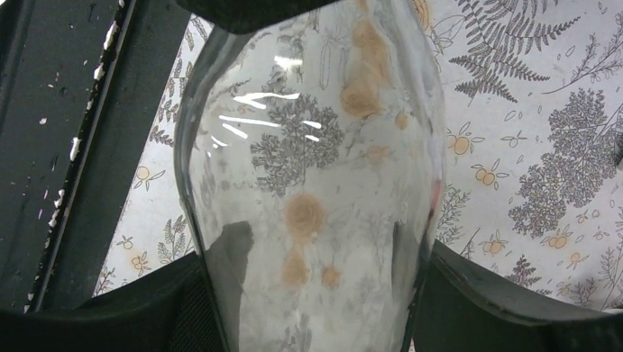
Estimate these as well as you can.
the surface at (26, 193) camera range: 24.4 centimeters
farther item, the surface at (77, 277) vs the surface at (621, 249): the surface at (621, 249)
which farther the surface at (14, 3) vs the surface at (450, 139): the surface at (450, 139)
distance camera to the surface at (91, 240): 26.2 centimeters
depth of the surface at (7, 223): 24.8 centimeters
